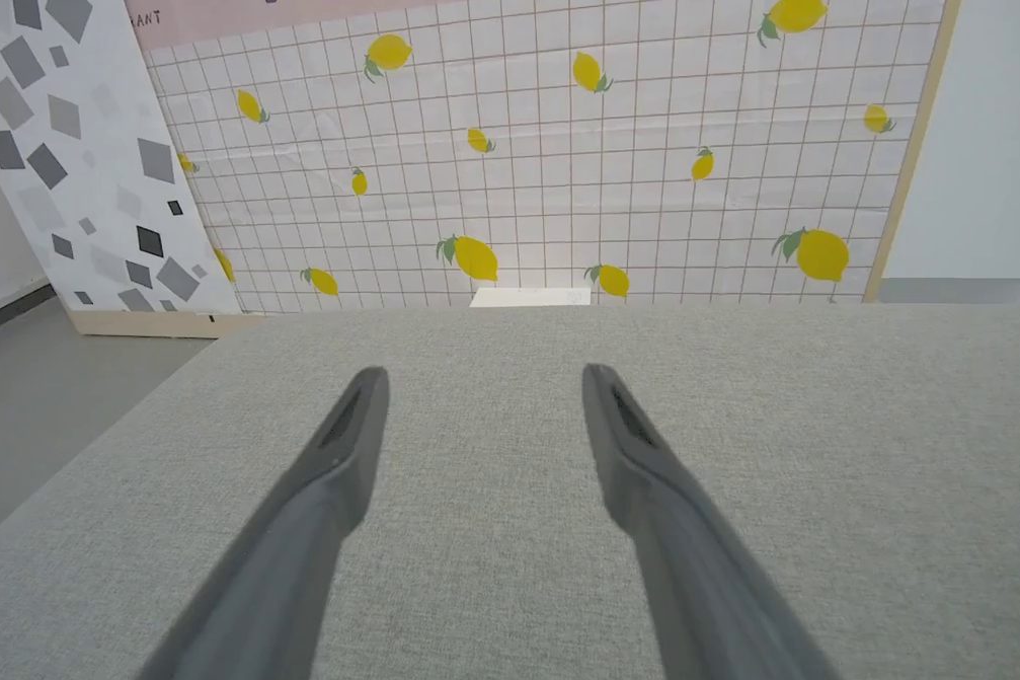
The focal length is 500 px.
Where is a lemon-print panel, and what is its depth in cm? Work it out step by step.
Position in the image: (550, 151)
Edge pixels: (190, 159), (907, 146)
Size in the image = sqrt((907 - 190)^2 + (159 - 146)^2) = 717 px
Actual size ≈ 126.4 cm
Depth = focal length * actual size / size in the image = 500 * 126.4 / 717 = 88.1 cm
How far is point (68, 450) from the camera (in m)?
0.998
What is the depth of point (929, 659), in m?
0.156
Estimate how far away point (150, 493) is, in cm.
28.3
